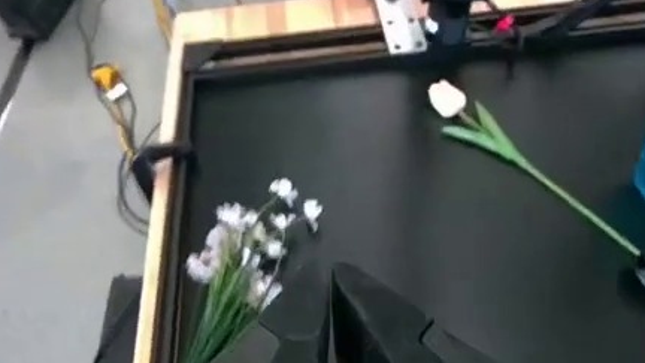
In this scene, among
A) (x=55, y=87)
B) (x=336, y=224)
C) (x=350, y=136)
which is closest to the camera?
(x=336, y=224)

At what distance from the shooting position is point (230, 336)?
47.2 centimetres

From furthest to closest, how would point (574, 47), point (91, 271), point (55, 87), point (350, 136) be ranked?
point (55, 87) → point (91, 271) → point (574, 47) → point (350, 136)

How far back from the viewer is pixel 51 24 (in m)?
2.117

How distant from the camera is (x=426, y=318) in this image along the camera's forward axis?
0.245 feet

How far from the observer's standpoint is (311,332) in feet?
0.227

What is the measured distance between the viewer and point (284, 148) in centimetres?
61.8

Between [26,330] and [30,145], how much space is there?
760mm

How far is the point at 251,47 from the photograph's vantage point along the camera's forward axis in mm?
712

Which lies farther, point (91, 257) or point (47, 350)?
point (91, 257)

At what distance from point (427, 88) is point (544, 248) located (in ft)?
0.849

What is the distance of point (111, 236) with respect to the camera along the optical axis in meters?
1.520

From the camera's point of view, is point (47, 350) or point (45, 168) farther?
point (45, 168)

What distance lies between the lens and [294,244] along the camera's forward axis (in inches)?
21.14

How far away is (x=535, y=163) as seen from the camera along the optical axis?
588mm

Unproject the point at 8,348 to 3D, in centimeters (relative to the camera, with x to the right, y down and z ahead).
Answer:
(-91.1, 48.4, 131.4)

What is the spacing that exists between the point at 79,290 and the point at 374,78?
119.2 cm

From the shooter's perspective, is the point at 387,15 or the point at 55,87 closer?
the point at 387,15

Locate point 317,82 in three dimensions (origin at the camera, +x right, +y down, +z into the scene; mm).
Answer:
(-9, -137, 682)

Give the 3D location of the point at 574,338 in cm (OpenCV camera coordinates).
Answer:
(23.6, 14.8, 46.8)

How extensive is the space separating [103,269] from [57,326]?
0.678 feet

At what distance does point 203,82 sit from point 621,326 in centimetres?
57.3

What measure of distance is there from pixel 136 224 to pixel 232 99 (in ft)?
3.376
